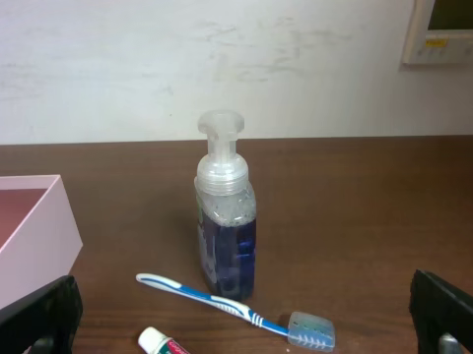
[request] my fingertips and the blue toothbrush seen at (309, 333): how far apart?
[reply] 0.189 meters in a straight line.
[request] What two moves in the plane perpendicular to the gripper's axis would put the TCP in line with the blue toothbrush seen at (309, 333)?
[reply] It's 0.059 meters to the right and 0.146 meters down.
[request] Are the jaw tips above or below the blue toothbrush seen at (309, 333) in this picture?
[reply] The jaw tips appear above the blue toothbrush seen at (309, 333) in the picture.
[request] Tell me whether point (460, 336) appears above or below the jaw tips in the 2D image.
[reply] In the 2D image, point (460, 336) is below the jaw tips.
